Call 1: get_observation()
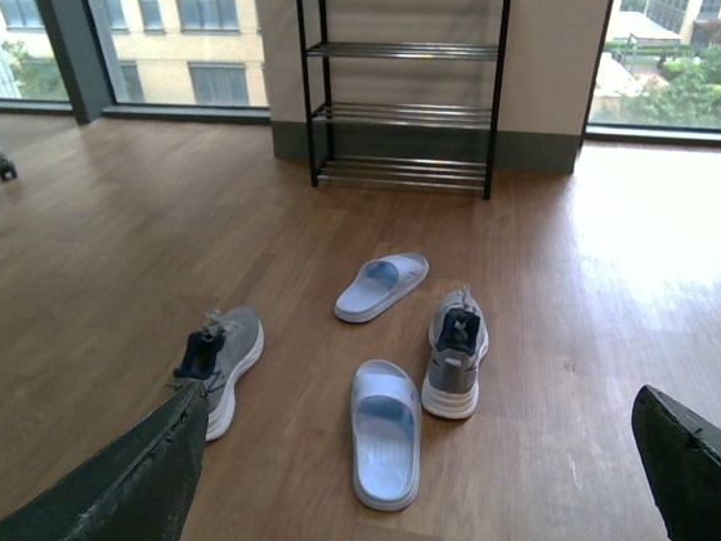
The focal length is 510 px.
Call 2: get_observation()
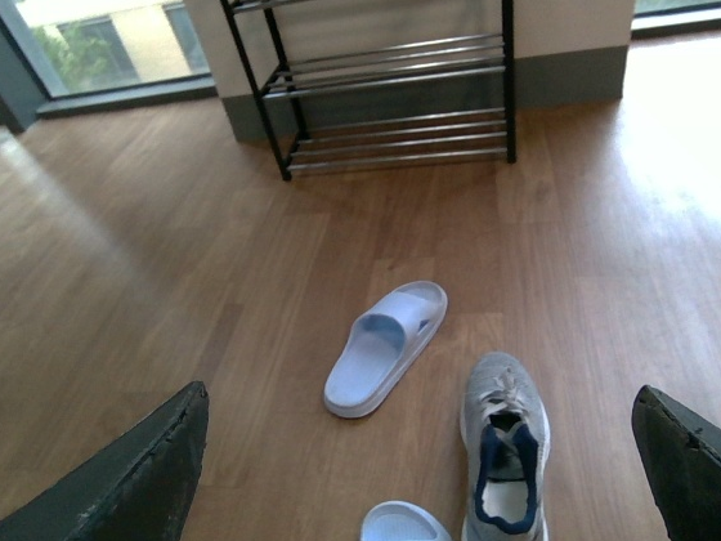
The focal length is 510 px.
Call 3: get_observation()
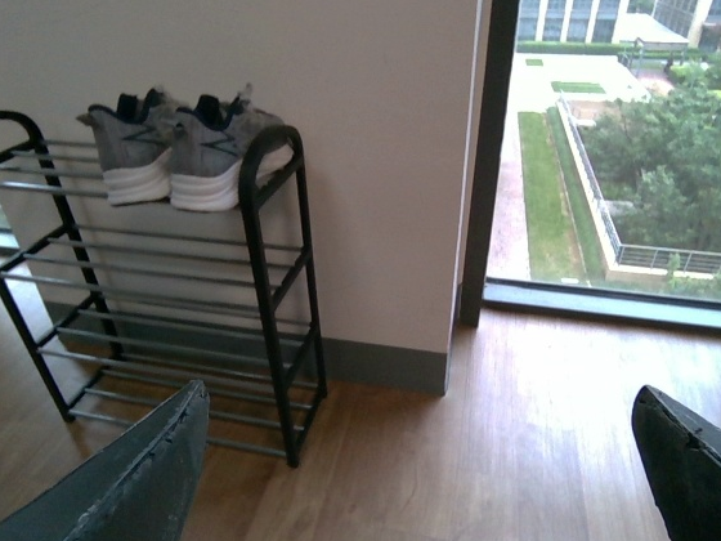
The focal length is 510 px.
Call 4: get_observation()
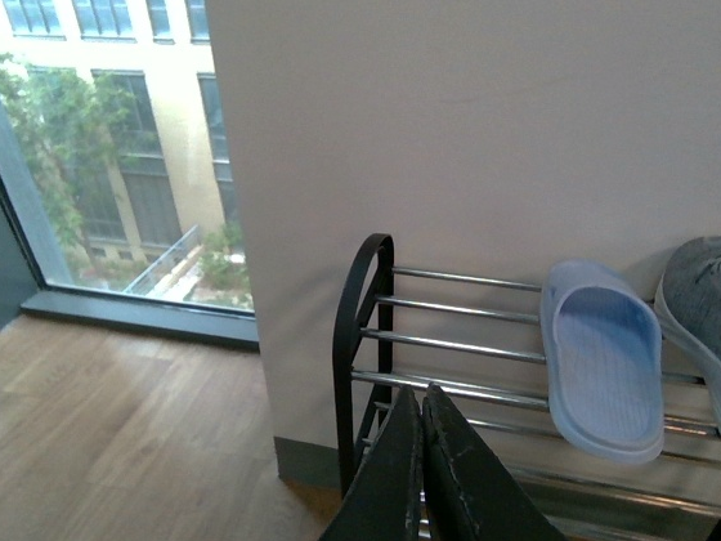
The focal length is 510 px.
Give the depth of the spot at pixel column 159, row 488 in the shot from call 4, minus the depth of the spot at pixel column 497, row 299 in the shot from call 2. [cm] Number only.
14.4
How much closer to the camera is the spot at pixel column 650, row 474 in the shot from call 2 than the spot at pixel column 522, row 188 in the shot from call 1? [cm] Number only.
138.3
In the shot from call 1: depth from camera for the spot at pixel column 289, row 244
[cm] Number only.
121.0
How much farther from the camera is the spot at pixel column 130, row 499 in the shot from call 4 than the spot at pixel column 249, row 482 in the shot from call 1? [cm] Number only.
22.4
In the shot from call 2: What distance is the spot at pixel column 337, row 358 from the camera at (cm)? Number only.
74.6
